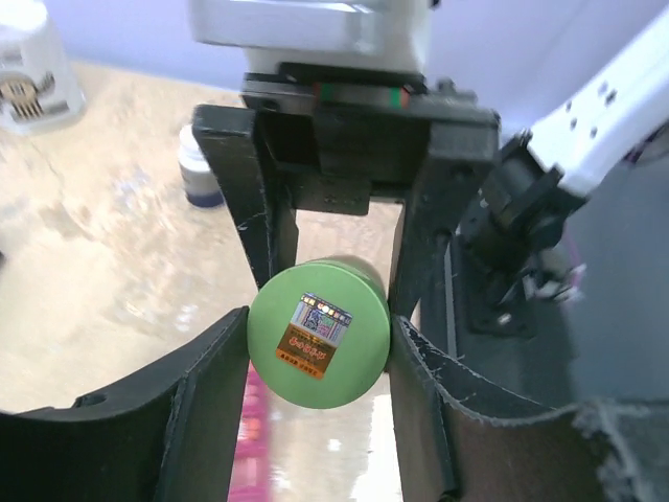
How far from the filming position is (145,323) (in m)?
0.374

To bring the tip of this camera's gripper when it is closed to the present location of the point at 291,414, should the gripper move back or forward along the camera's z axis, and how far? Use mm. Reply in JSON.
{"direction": "forward", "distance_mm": 198}

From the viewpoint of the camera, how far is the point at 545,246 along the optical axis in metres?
0.386

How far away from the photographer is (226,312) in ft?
1.291

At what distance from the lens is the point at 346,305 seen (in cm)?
13.6

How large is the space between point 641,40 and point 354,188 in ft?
0.886

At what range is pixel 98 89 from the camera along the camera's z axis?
22.33 inches

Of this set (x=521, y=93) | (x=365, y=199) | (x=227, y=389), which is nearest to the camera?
(x=227, y=389)

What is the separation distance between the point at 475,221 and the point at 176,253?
0.343m

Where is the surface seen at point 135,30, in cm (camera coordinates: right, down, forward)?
(-30.9, -33.5, 60.4)

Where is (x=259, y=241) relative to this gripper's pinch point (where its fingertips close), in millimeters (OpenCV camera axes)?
(-25, -30, 20)

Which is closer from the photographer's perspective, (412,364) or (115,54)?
(412,364)

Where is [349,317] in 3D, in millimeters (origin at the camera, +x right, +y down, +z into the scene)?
(3, 21, 137)

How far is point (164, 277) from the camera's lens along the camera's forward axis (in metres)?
0.406

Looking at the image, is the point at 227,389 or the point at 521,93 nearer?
the point at 227,389

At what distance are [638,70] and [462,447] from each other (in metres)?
0.341

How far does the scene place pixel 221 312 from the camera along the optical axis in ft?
1.288

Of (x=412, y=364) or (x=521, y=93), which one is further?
(x=521, y=93)

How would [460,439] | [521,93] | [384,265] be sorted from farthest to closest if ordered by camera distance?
[521,93]
[384,265]
[460,439]

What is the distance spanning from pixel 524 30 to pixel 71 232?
60.9 cm

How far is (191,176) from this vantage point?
16.54 inches

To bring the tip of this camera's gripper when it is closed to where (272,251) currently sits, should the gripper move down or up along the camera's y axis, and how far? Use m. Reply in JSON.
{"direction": "up", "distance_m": 0.026}

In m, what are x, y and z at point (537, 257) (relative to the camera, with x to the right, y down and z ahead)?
(0.210, 0.004, 0.433)

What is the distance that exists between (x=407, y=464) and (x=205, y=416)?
5.3 cm

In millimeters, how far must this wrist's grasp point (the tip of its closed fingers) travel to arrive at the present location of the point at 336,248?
314

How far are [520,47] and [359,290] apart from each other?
57.5 cm

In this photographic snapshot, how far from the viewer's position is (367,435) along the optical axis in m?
0.345
